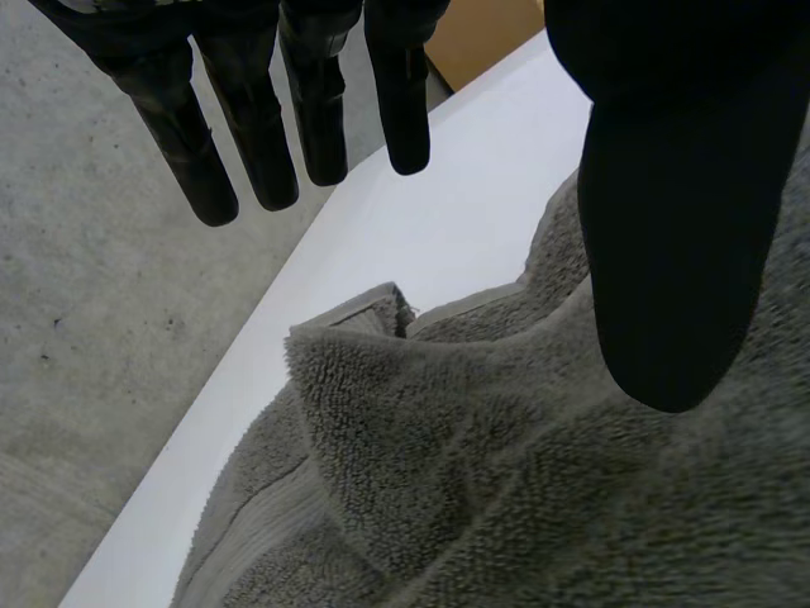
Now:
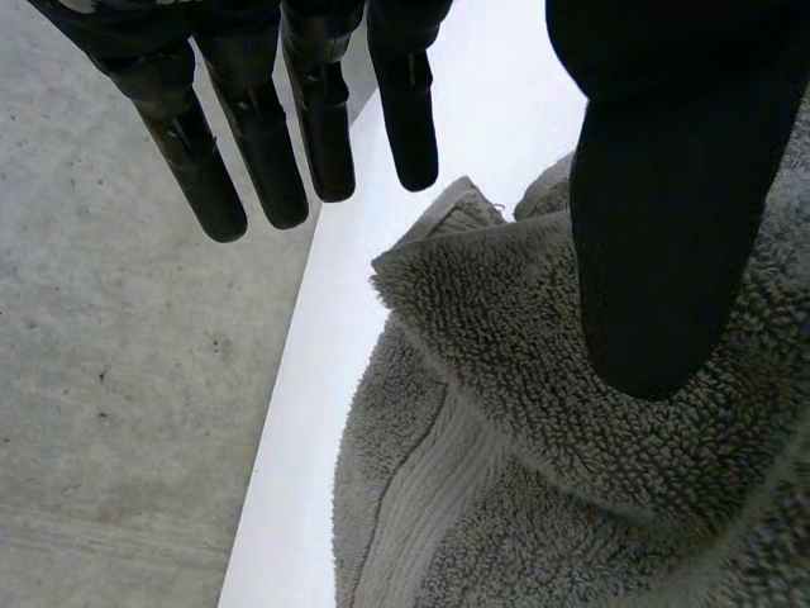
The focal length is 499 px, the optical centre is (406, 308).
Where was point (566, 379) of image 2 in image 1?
[379, 468]
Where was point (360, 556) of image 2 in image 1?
[208, 549]
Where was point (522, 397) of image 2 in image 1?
[347, 470]
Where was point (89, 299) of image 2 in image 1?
[68, 249]
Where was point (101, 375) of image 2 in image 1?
[56, 321]
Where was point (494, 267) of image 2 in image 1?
[371, 369]
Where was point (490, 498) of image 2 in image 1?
[310, 533]
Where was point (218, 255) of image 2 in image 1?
[200, 241]
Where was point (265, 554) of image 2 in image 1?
[147, 526]
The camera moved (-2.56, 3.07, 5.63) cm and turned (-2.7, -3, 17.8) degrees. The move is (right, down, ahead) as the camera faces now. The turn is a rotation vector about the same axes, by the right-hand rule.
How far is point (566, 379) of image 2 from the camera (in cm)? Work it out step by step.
Match in image 1: (379, 468)
Lens distortion: small
Without the rotation = (379, 468) rotated by (2.7, 3, -17.8) degrees = (451, 440)
Shift in x = 451 - 566 = -115 px
Pixels from centre = 451 - 406 = 45 px
Depth = (focal length * move right - pixels from centre * move ahead) / shift = (499 * (-2.56) - 45 * 5.63) / (-115) = (-1277.44 - 253.35) / (-115) = -1530.79 / (-115) = 13.3 cm
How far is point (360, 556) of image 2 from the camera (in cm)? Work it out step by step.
Match in image 1: (208, 549)
Lens distortion: small
Without the rotation = (208, 549) rotated by (2.7, 3, -17.8) degrees = (317, 560)
Shift in x = 317 - 360 = -43 px
Pixels from centre = 317 - 406 = -89 px
Depth = (focal length * move right - pixels from centre * move ahead) / shift = (499 * (-2.56) - (-89) * 5.63) / (-43) = (-1277.44 - (-501.07)) / (-43) = -776.37 / (-43) = 18.1 cm
